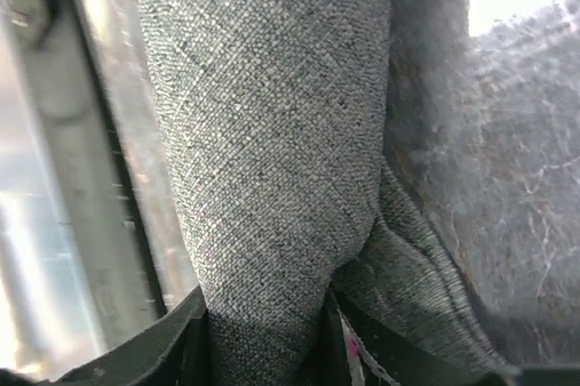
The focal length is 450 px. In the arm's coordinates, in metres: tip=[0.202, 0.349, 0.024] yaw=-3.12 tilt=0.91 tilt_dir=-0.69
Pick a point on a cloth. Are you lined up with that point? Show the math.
Cloth: at (268, 45)
Spot straight below the gripper: (302, 275)
Gap right in the image ~ 0.024 m (measured in the arm's xy plane; from this camera angle, the point appears left of the landing spot)
Gap up in the image ~ 0.074 m
Image right, in the arm's axes = (cos(yaw), sin(yaw)) = (cos(-3.12), sin(-3.12)) = (-1.000, -0.022)
Image up, in the arm's axes = (-sin(yaw), cos(yaw)) = (0.022, -1.000)
Move = gap right * image right + gap up * image up = 0.024 * (-1.000, -0.022) + 0.074 * (0.022, -1.000) = (-0.022, -0.075) m
Target = tip + move = (0.202, 0.349) + (-0.022, -0.075) = (0.180, 0.274) m
Length of the move = sqrt((-0.022)**2 + (-0.075)**2) = 0.078 m
Lined up (within 0.02 m)? 0.078 >= 0.02, so no
